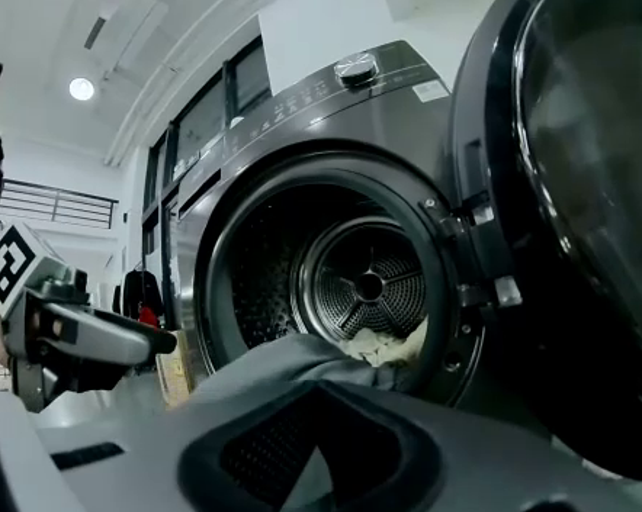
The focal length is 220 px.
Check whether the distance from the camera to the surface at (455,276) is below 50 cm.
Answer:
yes
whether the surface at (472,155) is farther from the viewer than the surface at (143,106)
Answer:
no
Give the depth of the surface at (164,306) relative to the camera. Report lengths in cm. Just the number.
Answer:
265
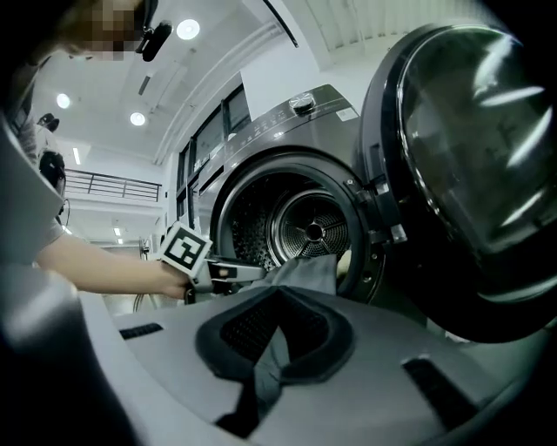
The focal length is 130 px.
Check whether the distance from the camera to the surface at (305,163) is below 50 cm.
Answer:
yes
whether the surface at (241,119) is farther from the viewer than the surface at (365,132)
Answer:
yes
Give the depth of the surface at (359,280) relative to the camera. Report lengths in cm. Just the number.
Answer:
21
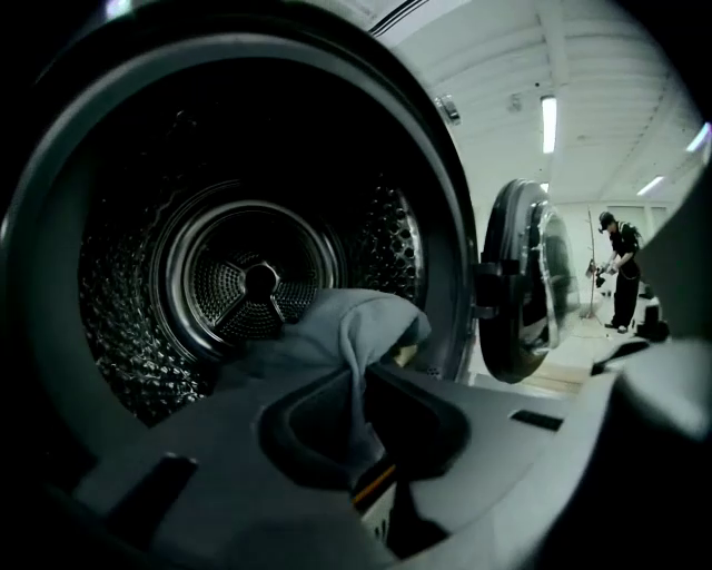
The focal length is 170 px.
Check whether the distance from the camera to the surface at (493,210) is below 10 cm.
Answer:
no
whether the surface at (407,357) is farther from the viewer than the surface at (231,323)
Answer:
no
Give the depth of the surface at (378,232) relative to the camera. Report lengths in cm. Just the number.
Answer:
44
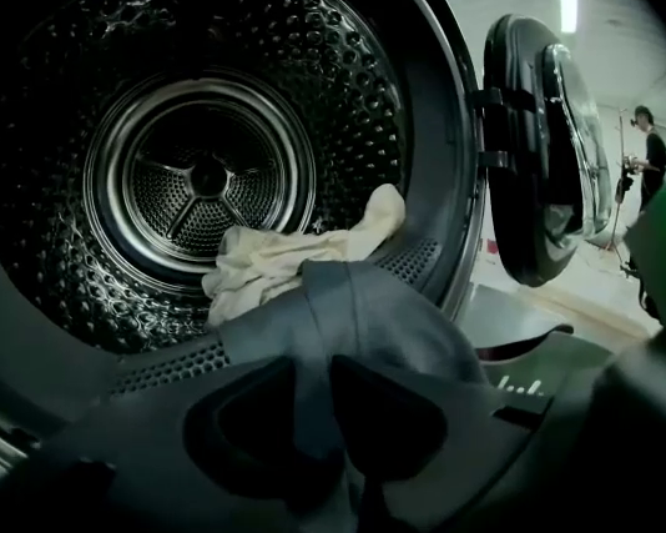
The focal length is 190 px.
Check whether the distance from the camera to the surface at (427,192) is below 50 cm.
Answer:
yes
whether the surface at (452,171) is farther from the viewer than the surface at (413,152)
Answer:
no
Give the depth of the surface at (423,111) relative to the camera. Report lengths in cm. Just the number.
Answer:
18
